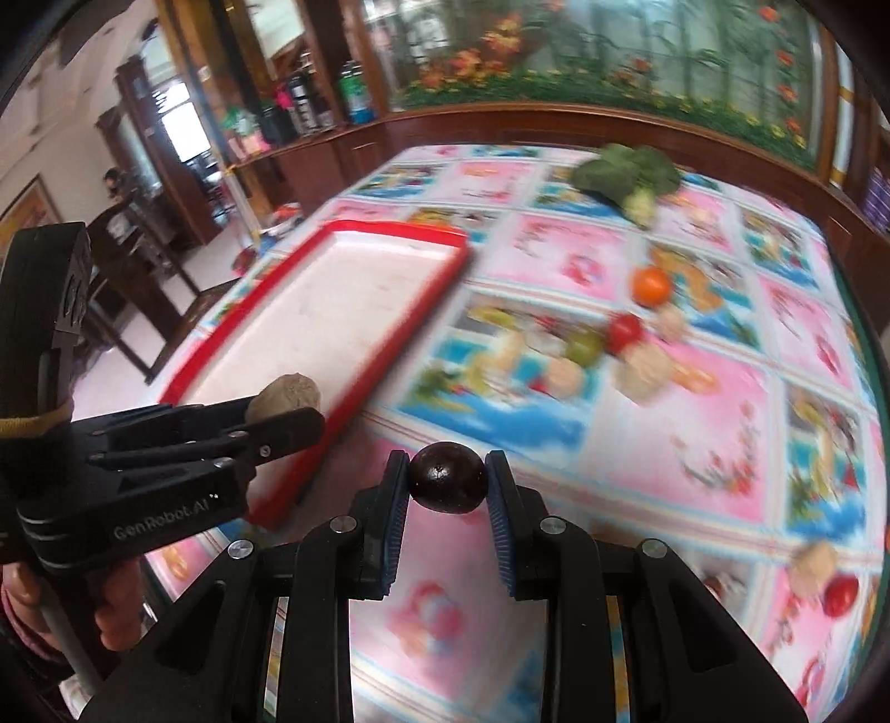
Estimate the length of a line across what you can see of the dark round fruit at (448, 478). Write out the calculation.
True size ≈ 2.5 cm
Endpoints: (448, 441), (448, 513)
Apparent size = 513 − 441 = 72 px
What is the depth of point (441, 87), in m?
0.983
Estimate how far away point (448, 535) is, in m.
0.173
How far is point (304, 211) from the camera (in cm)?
156.7
